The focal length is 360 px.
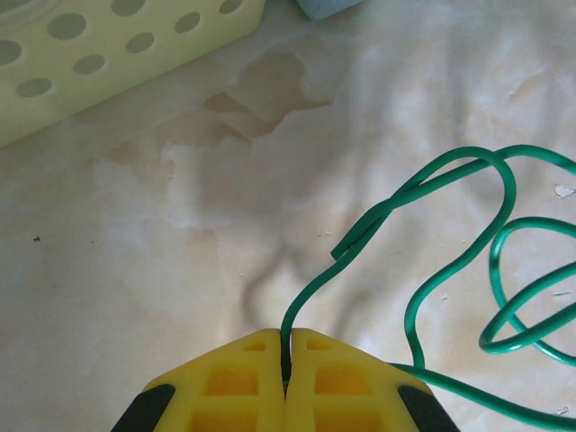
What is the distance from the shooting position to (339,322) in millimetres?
119

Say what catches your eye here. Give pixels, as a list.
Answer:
- green cable [450,171]

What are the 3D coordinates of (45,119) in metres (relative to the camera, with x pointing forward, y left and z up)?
(0.104, 0.070, 0.030)

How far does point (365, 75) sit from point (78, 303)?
0.13 meters

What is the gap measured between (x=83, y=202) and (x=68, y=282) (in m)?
0.03

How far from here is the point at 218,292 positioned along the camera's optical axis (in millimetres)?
113

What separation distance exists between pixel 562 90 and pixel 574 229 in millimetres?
63

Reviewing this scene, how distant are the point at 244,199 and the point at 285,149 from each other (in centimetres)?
2.3

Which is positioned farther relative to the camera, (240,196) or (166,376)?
(240,196)

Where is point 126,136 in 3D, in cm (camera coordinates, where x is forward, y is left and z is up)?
(11.5, 5.1, 2.7)

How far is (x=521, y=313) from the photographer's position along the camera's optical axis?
0.13 m

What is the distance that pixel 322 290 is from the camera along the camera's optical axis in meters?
0.12

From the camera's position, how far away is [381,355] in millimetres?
120

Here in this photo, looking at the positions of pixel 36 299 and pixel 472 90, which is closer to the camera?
pixel 36 299

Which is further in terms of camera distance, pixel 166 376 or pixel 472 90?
pixel 472 90

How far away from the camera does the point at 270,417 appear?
2.19 inches

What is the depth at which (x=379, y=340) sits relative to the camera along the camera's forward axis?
12.0cm

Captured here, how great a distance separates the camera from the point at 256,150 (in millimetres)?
123
